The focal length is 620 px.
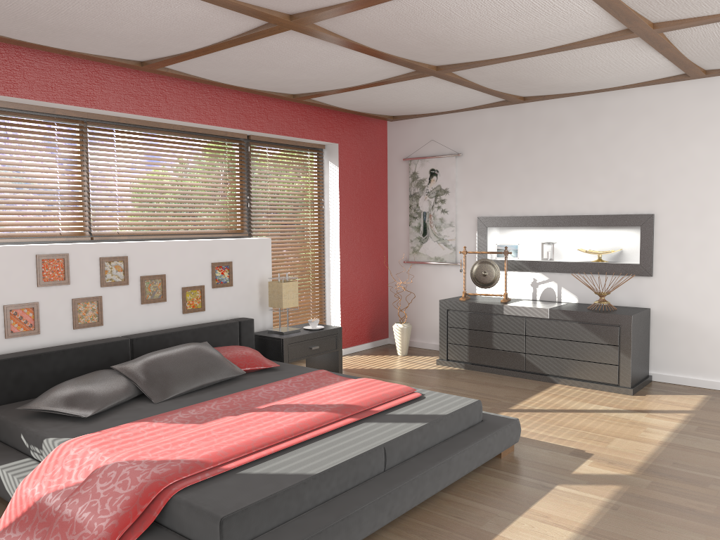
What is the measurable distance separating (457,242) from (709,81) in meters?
2.54

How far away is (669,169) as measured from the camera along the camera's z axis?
4.97 metres

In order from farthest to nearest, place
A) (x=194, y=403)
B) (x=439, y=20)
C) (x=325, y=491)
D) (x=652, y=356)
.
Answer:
(x=652, y=356) > (x=194, y=403) > (x=439, y=20) > (x=325, y=491)

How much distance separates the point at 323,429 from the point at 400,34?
6.99 feet

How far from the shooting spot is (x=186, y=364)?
3804 millimetres

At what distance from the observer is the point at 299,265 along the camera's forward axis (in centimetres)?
602

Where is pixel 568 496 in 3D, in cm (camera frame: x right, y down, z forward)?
(100, 108, 299)

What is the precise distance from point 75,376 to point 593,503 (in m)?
3.04

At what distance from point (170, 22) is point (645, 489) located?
3316 mm

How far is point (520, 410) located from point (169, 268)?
107 inches

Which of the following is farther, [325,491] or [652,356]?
[652,356]

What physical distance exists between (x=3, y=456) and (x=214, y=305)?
2.03m

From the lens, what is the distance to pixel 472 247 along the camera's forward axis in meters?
6.13

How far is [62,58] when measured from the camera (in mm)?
4013

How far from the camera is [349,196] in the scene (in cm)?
626

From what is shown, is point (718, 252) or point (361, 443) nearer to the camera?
point (361, 443)

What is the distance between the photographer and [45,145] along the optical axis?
4.11 meters

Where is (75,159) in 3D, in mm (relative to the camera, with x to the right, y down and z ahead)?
(-1949, -759, 4274)

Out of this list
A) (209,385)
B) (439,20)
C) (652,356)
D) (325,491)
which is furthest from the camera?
(652,356)

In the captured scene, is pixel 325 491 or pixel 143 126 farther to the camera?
pixel 143 126

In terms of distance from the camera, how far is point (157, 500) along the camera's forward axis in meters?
2.31

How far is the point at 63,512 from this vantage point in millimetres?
2409

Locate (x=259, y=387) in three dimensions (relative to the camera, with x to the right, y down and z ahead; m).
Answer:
(-0.60, 0.69, 3.70)
